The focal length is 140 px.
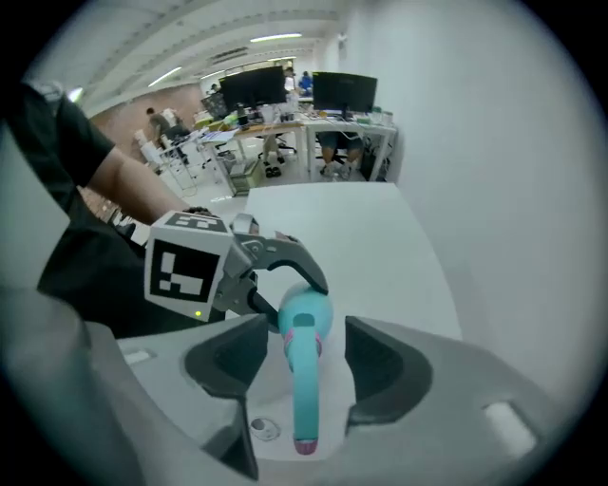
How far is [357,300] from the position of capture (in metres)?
0.303

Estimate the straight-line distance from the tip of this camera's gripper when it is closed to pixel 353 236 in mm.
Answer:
324

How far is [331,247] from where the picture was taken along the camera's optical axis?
37.4 cm

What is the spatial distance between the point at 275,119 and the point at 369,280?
1414 mm

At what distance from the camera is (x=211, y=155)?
114.0 cm

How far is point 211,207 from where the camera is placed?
5.069 ft

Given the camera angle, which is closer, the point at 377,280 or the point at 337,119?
the point at 377,280

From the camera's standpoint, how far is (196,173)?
204.9 centimetres

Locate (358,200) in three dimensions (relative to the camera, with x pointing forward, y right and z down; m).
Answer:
(0.462, 0.180, -0.148)

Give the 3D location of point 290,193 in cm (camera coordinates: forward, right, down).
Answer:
(48.4, -5.3, -17.9)

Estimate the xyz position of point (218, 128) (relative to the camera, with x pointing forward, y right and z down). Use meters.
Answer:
(1.046, -0.849, -1.126)

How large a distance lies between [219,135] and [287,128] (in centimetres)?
62.5

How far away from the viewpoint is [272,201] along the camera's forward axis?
46.6 cm

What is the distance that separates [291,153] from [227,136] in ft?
4.426

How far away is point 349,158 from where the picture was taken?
1501mm

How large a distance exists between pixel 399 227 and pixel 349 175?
1.584m

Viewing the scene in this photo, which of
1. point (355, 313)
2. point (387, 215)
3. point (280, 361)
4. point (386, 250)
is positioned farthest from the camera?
point (387, 215)

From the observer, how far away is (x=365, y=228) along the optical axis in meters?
0.403

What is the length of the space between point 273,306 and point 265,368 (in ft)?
0.441

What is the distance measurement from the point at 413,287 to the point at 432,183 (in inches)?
43.74

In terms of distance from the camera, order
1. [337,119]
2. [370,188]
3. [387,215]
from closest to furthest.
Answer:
[387,215] → [370,188] → [337,119]

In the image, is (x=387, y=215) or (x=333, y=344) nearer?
(x=333, y=344)

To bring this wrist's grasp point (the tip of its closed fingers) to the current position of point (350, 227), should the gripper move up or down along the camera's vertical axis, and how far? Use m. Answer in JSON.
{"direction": "up", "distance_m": 0.102}

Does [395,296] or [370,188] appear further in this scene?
[370,188]

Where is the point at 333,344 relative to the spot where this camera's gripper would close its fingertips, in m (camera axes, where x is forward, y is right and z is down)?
(0.152, 0.065, 0.151)

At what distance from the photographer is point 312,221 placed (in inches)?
16.44

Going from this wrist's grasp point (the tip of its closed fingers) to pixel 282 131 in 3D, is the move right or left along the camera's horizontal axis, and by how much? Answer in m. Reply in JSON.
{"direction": "left", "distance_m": 0.192}
